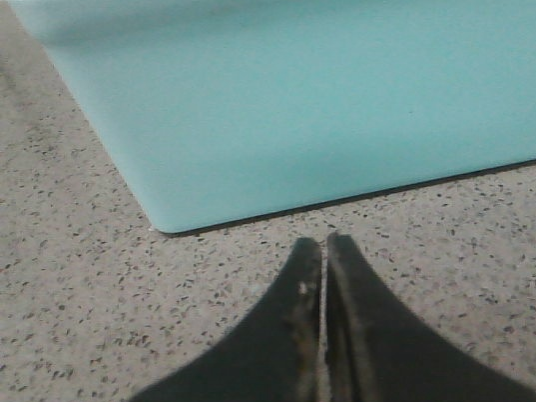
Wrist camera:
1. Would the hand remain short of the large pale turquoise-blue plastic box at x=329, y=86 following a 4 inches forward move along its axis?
no
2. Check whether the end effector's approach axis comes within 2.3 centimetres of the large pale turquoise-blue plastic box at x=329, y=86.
no
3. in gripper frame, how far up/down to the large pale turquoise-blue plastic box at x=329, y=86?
1.4 inches up
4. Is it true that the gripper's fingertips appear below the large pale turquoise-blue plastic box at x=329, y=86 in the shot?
yes
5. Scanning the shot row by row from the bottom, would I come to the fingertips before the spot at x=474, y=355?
no
